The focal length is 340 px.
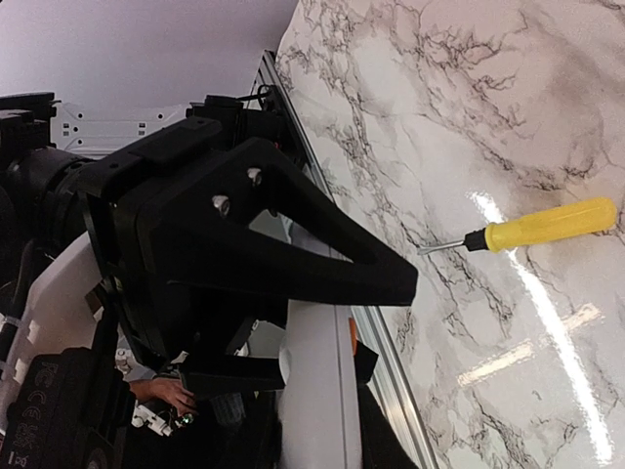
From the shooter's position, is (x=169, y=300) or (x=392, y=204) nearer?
(x=169, y=300)

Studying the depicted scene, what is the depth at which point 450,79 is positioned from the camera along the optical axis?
22.1 cm

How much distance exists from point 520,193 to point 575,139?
50 millimetres

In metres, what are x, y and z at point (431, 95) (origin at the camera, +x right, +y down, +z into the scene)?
(0.101, -0.109, 0.241)

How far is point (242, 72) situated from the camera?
617mm

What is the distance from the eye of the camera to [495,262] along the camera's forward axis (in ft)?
0.642

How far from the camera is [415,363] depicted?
0.853 feet

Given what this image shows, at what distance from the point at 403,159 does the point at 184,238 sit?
233 mm

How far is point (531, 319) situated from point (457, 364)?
0.073m

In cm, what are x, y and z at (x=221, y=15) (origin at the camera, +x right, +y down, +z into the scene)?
(-14.8, -38.3, 50.0)

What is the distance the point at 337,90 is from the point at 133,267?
0.340 metres

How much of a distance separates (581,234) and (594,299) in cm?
3.8

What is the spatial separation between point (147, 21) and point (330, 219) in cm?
58.3

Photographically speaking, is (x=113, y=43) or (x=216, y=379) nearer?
(x=216, y=379)

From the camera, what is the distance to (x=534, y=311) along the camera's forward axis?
0.167 m

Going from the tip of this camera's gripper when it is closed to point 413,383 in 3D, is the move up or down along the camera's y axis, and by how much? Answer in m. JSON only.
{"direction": "down", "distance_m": 0.079}

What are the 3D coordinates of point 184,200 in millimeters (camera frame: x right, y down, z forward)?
(-33, -9, 88)

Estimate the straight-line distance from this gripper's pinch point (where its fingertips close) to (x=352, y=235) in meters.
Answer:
0.054

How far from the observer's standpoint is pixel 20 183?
0.402ft

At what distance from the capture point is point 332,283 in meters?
0.093

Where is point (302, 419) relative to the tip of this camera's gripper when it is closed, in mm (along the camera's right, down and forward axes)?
(-3, -9, -26)

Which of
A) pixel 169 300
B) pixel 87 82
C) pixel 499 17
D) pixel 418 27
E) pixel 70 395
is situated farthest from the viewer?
pixel 87 82

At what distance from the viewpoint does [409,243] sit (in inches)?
10.68

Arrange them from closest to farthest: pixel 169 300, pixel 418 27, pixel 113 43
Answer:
1. pixel 169 300
2. pixel 418 27
3. pixel 113 43

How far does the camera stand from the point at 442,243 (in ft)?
0.779

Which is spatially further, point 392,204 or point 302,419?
point 392,204

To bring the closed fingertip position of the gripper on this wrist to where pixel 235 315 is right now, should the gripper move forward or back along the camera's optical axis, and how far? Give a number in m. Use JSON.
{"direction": "forward", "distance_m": 0.041}
